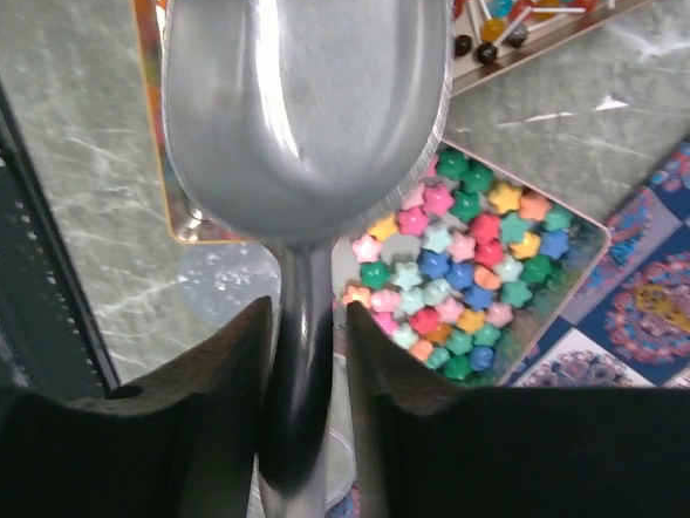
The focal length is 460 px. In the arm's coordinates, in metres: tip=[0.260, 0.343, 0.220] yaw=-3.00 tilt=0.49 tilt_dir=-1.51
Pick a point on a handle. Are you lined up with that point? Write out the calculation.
Handle: pixel (298, 390)
Where the gripper would land: (307, 310)
Error right in the image: about -0.003 m
Error up in the image: about -0.004 m
Image right, in the arm's axes = (cos(yaw), sin(yaw)) = (cos(-3.00), sin(-3.00)) = (-0.990, -0.141)
Image up, in the arm's axes = (-sin(yaw), cos(yaw)) = (0.141, -0.990)
Move = error right * image right + error up * image up = -0.003 * (-0.990, -0.141) + (-0.004) * (0.141, -0.990) = (0.002, 0.004) m
Goal = tip + move = (0.260, 0.343) + (0.002, 0.004) = (0.262, 0.347) m
Length of the move = sqrt(0.002^2 + 0.004^2) = 0.004 m
Lined up (within 0.02 m)? 0.004 < 0.02, so yes
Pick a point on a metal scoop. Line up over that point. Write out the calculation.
Metal scoop: pixel (306, 82)
Where the gripper would land: (307, 310)
Error right in the image: about 0.000 m
Error up in the image: about 0.069 m
Image right, in the arm's axes = (cos(yaw), sin(yaw)) = (cos(-3.00), sin(-3.00)) = (-0.990, -0.141)
Image up, in the arm's axes = (-sin(yaw), cos(yaw)) = (0.141, -0.990)
Move = error right * image right + error up * image up = 0.000 * (-0.990, -0.141) + 0.069 * (0.141, -0.990) = (0.010, -0.068) m
Goal = tip + move = (0.260, 0.343) + (0.010, -0.068) = (0.270, 0.275) m
Length of the move = sqrt(0.010^2 + (-0.068)^2) = 0.069 m
Lined up to begin with (within 0.02 m)? 0.069 >= 0.02, so no
